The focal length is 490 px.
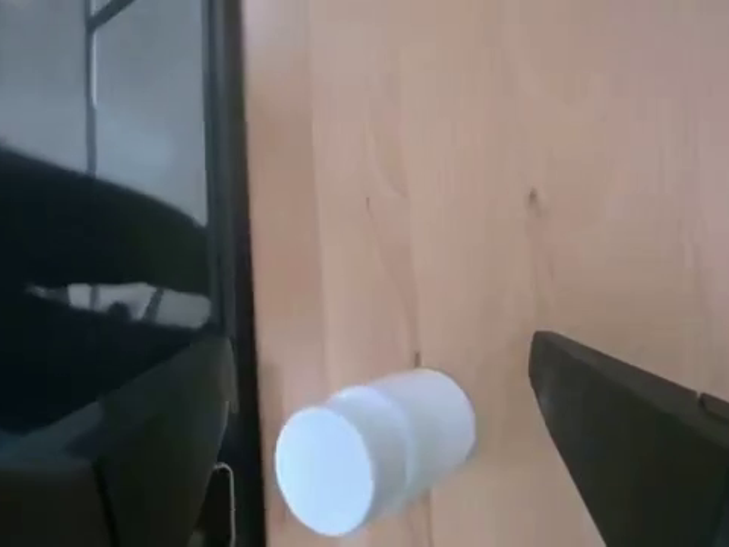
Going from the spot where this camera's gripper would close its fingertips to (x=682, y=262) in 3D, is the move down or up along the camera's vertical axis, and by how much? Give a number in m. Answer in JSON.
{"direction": "up", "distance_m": 0.022}

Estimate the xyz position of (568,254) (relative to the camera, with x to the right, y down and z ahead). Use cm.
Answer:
(6.9, -0.6, 17.0)

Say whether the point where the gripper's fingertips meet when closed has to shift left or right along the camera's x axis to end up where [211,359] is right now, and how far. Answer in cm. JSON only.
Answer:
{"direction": "left", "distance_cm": 3.2}

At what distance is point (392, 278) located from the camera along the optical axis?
0.21m

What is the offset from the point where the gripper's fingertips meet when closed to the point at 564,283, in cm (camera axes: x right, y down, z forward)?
(6.3, -1.5, 6.1)

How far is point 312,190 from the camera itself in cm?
23.1

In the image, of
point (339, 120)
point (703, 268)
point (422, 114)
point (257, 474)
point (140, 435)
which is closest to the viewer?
point (140, 435)

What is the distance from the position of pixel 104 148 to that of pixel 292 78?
0.562 ft

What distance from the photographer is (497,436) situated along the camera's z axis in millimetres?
183

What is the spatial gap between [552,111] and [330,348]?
0.429 feet

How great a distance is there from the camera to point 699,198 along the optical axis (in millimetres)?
151

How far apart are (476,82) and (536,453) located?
137mm

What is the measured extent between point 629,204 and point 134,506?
0.16 metres

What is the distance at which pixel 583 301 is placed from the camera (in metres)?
0.17

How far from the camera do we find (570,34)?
17.0 centimetres

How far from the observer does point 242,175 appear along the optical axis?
0.840 feet

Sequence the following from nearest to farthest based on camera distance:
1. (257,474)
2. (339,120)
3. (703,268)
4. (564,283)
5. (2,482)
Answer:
(2,482) < (703,268) < (564,283) < (339,120) < (257,474)

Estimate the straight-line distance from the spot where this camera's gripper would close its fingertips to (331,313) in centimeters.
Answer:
11.6

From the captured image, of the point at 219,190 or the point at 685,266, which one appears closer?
the point at 685,266

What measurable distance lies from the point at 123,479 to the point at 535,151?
16.2 cm

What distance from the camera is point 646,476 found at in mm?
72

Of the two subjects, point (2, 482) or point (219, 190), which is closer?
point (2, 482)

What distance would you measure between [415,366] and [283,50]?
165 millimetres

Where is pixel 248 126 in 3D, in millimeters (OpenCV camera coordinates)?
(-61, -77, 256)

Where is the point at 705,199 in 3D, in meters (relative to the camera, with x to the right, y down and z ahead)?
(0.100, -0.022, 0.150)

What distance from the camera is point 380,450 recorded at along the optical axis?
13.3 cm

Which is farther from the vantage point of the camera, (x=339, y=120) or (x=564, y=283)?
(x=339, y=120)
